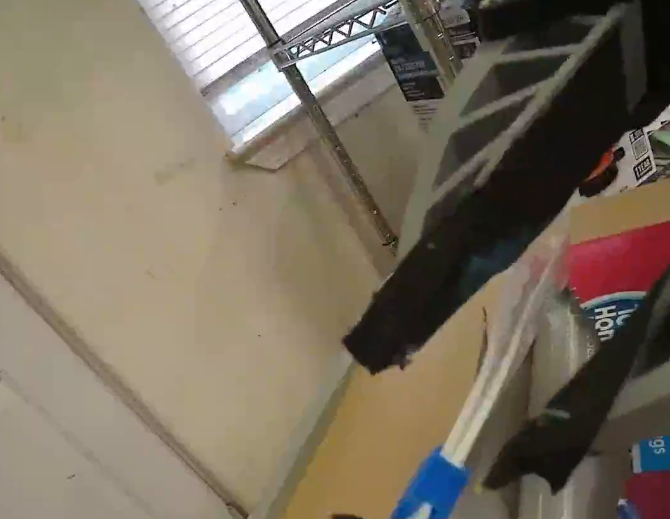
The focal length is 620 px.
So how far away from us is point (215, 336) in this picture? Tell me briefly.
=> Looks like 44.1 in.
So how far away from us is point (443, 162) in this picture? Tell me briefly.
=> Looks like 4.6 in.
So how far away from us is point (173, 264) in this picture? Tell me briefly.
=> Looks like 42.3 in.
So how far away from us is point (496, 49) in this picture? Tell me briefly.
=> Looks like 5.0 in.
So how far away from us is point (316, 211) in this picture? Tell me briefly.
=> Looks like 45.6 in.
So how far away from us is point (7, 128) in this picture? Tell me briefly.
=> Looks like 37.4 in.
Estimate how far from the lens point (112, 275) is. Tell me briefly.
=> 40.9 in, roughly.
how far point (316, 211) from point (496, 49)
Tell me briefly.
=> Best guess: 40.7 in.
